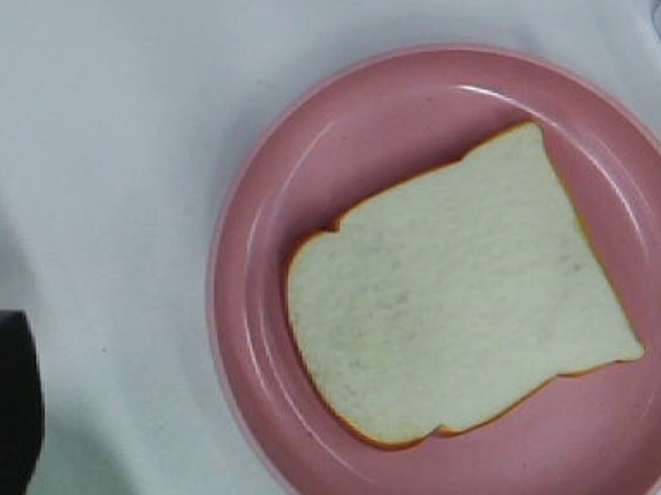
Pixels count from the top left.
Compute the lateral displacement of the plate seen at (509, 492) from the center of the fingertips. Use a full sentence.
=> For the fingers to line up with the plate seen at (509, 492), the hand should shift 6 centimeters to the right.
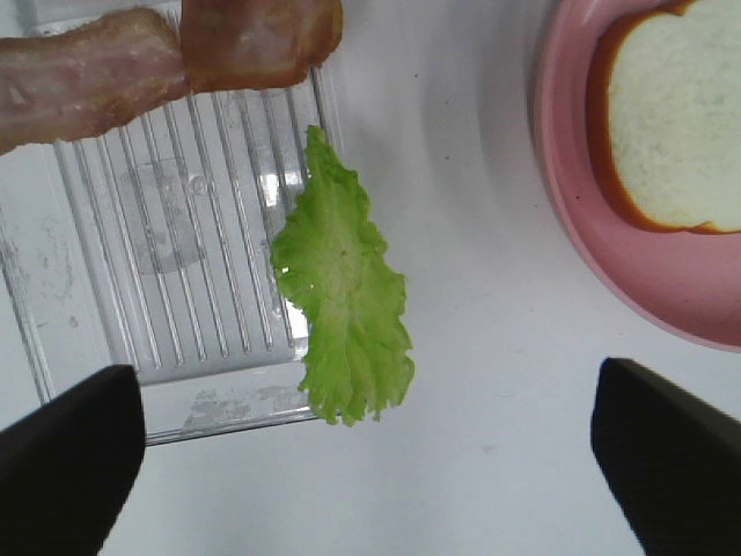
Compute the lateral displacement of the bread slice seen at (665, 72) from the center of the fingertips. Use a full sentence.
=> For the fingers to line up with the bread slice seen at (665, 72), the hand should shift 12 centimeters to the right.
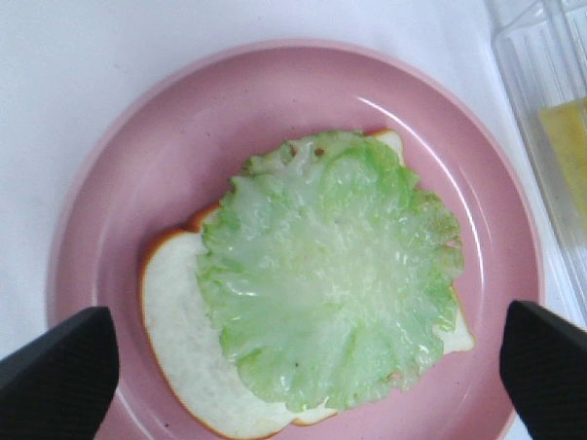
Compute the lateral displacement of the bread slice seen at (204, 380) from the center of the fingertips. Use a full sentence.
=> For the fingers to line up with the bread slice seen at (204, 380), the hand should shift 4 centimeters to the left.
